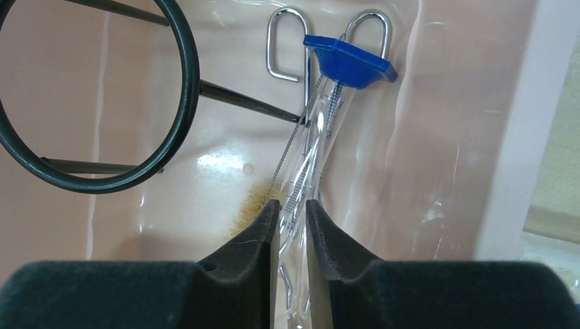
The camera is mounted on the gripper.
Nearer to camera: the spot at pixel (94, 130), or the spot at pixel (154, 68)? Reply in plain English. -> Out of the spot at pixel (94, 130) and the spot at pixel (154, 68), closest to the camera is the spot at pixel (94, 130).
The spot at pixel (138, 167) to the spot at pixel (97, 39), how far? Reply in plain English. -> Measured in 3D, the distance from the spot at pixel (138, 167) to the spot at pixel (97, 39) is 11.5 centimeters.
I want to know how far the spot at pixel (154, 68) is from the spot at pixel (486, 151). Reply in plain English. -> The estimated distance from the spot at pixel (486, 151) to the spot at pixel (154, 68) is 21.6 centimeters.
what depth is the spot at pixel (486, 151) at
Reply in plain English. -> The spot at pixel (486, 151) is at a depth of 8.9 centimeters.
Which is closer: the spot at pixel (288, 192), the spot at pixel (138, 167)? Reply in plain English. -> The nearer to the camera, of the spot at pixel (288, 192) and the spot at pixel (138, 167), is the spot at pixel (138, 167).
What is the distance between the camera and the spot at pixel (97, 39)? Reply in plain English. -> The spot at pixel (97, 39) sits 18.3 centimeters from the camera.
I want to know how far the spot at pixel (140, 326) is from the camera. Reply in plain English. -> Looking through the camera, the spot at pixel (140, 326) is about 3.1 centimeters away.
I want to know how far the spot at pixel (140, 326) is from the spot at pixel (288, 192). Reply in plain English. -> The straight-line distance between the spot at pixel (140, 326) and the spot at pixel (288, 192) is 19.1 centimeters.
